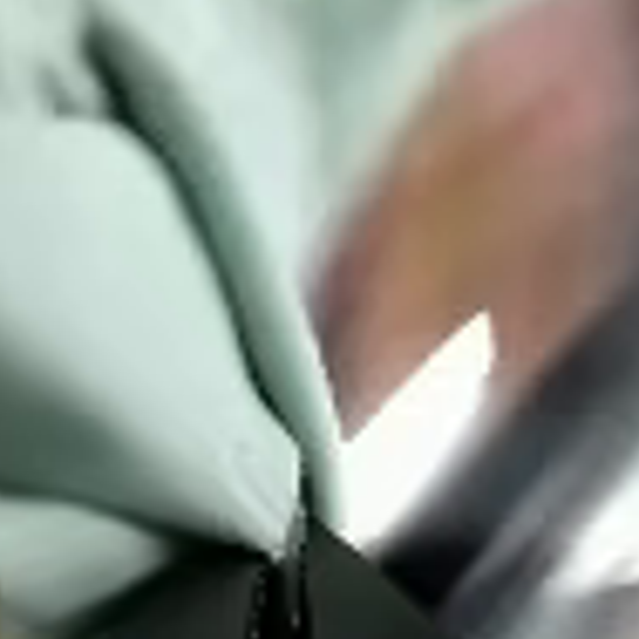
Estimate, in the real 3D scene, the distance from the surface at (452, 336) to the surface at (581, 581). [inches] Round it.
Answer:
6
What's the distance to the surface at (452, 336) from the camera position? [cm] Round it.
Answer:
64
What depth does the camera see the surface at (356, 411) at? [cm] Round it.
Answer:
58
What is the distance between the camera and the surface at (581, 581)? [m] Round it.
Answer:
0.73
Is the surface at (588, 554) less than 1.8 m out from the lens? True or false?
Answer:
True.
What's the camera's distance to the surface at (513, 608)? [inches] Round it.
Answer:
27
